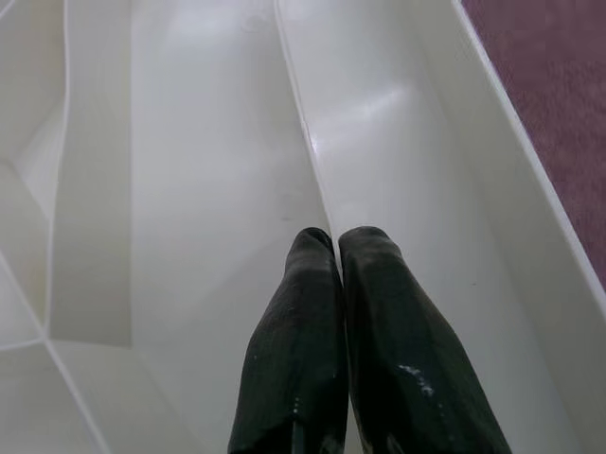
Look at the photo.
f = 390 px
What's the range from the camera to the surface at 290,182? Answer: Roughly 13.8 centimeters from the viewpoint.
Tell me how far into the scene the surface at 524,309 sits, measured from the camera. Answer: I'd say 10.8 centimeters.
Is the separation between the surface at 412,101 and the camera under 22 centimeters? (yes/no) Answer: yes
